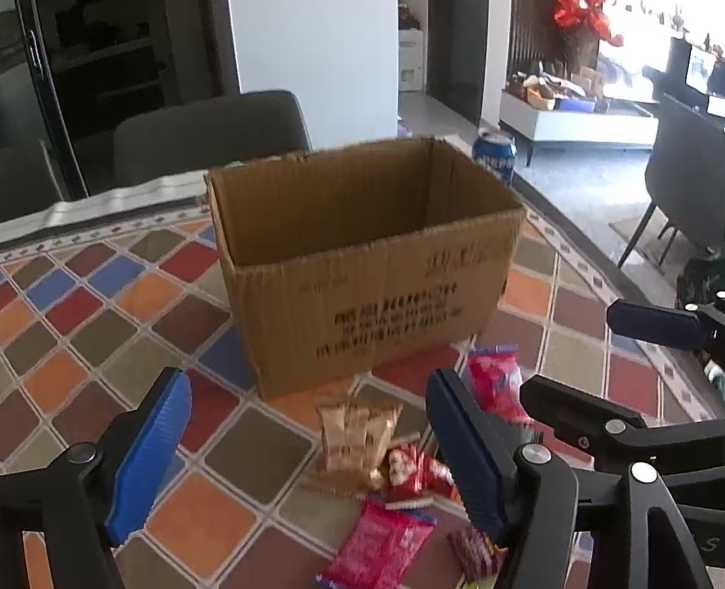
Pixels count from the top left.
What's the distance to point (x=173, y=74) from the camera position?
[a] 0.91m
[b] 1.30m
[b]
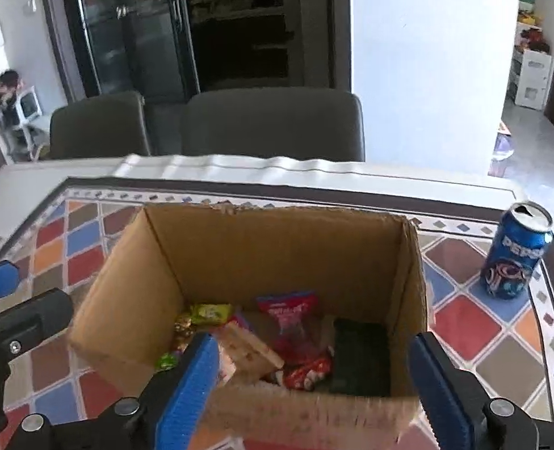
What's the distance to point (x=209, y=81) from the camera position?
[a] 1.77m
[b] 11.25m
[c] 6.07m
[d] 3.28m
[d]
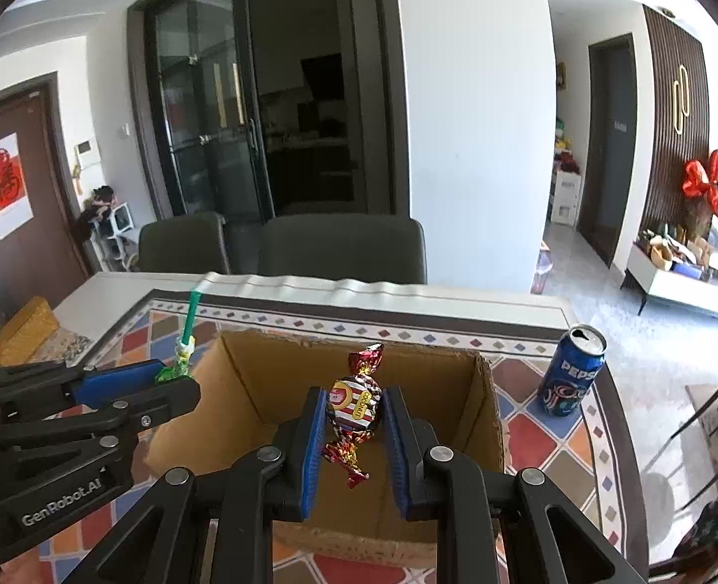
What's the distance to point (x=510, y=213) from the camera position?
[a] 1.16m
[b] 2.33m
[a]
